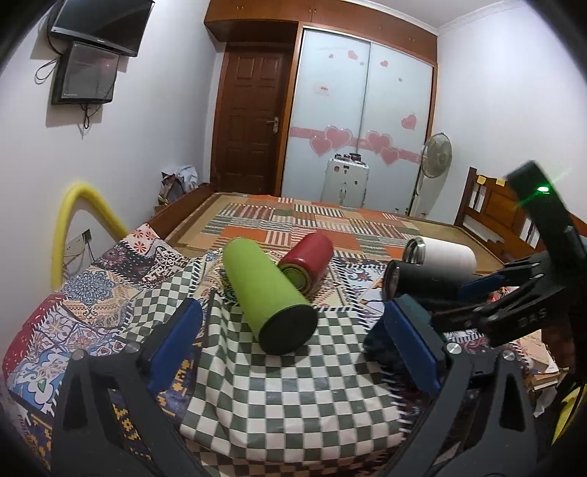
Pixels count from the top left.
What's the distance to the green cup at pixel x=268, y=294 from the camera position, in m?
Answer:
0.206 m from the camera.
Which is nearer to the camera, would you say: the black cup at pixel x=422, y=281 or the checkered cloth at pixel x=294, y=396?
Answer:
It looks like the checkered cloth is nearer.
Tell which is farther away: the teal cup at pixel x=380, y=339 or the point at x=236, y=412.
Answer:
It would be the teal cup at pixel x=380, y=339.
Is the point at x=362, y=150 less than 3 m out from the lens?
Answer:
Yes.
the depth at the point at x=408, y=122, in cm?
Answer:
It's roughly 191.4 cm from the lens.
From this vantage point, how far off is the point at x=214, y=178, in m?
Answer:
2.731 m, roughly.
